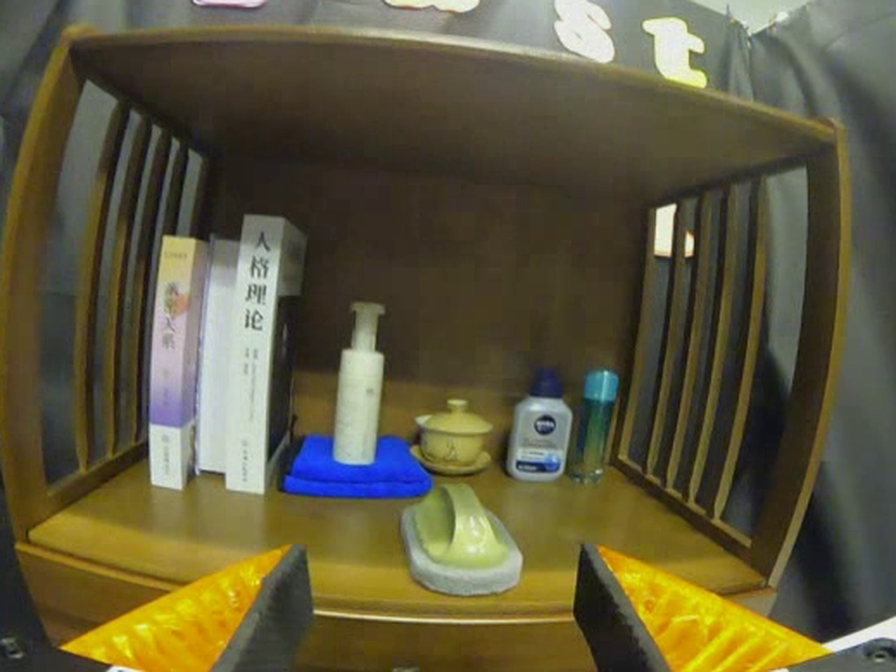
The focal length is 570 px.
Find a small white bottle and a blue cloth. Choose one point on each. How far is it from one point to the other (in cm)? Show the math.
Small white bottle: at (542, 415), depth ≈ 55.1 cm
Blue cloth: at (389, 479), depth ≈ 47.5 cm
Difference across the image ≈ 15.3 cm
Depth difference = 55.1 - 47.5 = 7.6 cm
Total distance = √(difference across the image² + depth difference²) = √(15.3² + 7.6²) = 17.1 cm
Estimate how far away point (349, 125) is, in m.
0.436
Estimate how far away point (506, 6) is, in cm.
107.1
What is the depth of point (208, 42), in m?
0.273
